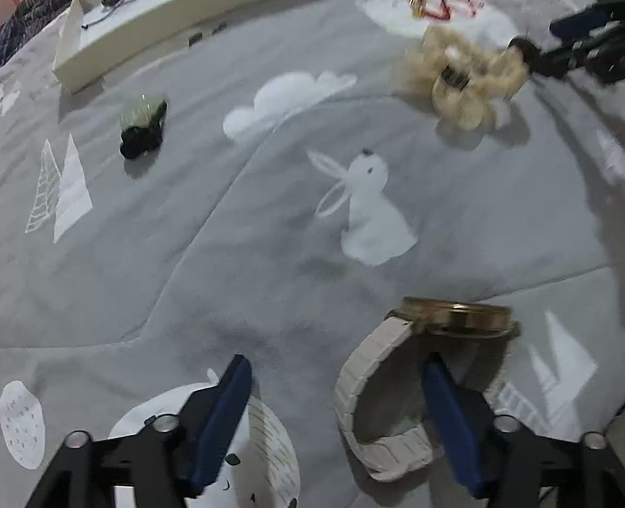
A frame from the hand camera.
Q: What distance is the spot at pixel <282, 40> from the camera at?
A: 19.3cm
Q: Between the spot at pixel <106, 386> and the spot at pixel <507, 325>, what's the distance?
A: 18.0cm
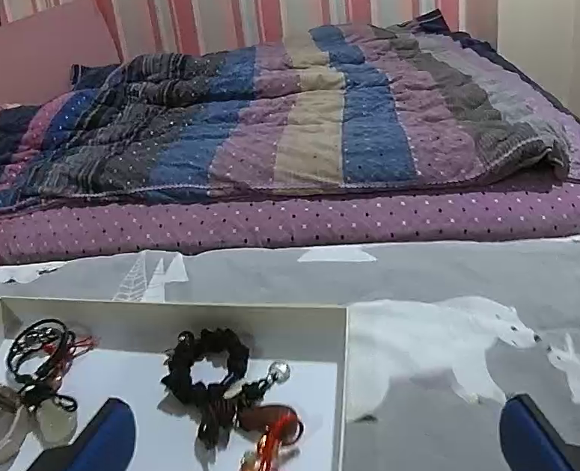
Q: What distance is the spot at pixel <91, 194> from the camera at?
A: 116.9cm
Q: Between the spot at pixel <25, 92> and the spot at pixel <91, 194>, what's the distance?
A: 114.8cm
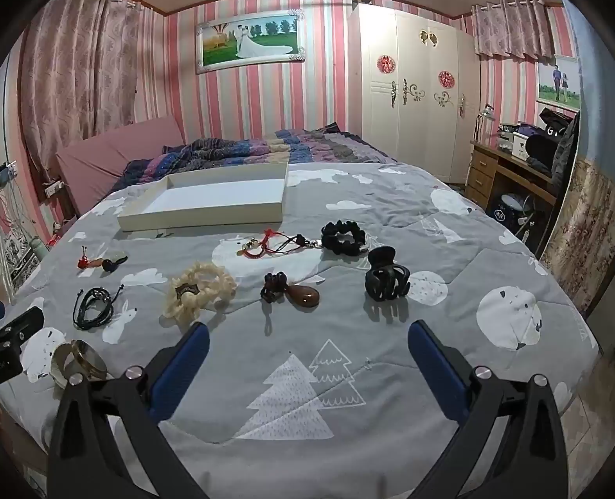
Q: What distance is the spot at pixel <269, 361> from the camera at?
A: 18.6cm
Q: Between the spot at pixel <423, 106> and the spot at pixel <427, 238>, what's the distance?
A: 264.8cm
